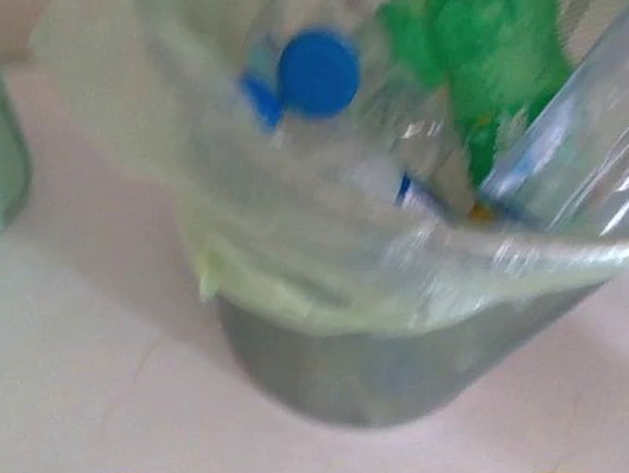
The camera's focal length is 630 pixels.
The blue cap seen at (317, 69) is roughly 30 mm across.
